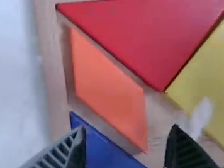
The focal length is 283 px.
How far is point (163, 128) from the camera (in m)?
0.160
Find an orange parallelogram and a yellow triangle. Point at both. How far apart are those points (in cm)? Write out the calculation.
Orange parallelogram: at (105, 88), depth ≈ 15.0 cm
Yellow triangle: at (219, 85), depth ≈ 15.8 cm
Offset across the image ≈ 6.3 cm
Depth offset = 15.8 − 15.0 = 0.8 cm
Distance = √(offset across the image² + depth offset²) = √(6.3² + 0.8²) = 6.4 cm
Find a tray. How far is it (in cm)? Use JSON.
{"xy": [44, 60], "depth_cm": 14.9}
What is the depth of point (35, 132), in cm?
15.1
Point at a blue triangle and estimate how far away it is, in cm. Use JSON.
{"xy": [109, 167], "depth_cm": 15.3}
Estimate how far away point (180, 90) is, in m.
0.155
